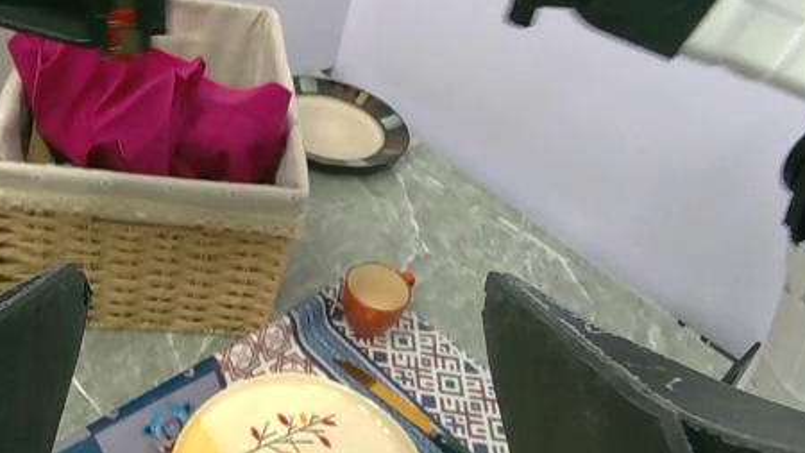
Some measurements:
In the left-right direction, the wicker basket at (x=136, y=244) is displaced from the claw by 141 mm left.
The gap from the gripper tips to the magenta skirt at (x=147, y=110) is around 443 mm.
